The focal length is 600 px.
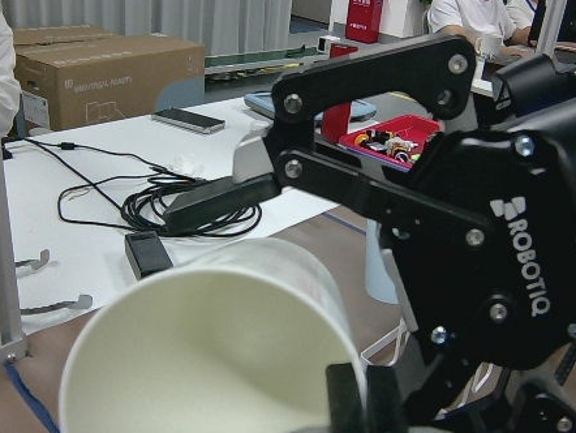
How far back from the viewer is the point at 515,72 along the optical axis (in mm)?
237

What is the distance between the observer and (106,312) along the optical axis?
180 millimetres

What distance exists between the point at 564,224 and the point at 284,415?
0.111 metres

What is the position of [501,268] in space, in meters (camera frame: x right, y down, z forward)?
(0.064, 0.015, 0.179)

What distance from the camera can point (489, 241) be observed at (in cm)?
17.4

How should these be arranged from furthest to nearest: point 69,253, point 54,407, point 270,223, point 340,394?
point 270,223 > point 69,253 > point 54,407 > point 340,394

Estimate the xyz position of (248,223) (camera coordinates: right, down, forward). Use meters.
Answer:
(-0.065, 0.011, 1.006)

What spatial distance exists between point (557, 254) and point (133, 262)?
28.85 inches

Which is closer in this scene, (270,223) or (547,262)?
(547,262)

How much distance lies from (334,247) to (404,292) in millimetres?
629

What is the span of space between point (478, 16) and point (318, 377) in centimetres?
272.1

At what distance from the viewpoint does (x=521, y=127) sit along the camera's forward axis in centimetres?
17.5

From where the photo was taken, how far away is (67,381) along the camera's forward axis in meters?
0.170

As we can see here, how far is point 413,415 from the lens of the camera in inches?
7.63

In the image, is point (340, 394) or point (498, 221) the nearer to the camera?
point (340, 394)

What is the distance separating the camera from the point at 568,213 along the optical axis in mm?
165

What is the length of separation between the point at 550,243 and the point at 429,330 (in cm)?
4.5

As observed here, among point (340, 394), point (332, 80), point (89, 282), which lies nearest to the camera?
point (340, 394)

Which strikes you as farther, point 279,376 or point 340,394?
point 279,376

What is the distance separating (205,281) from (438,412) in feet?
0.298

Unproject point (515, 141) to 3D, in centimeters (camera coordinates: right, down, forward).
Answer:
(6.6, -2.2, 17.1)

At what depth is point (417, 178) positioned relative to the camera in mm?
181

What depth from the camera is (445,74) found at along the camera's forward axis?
6.63 inches
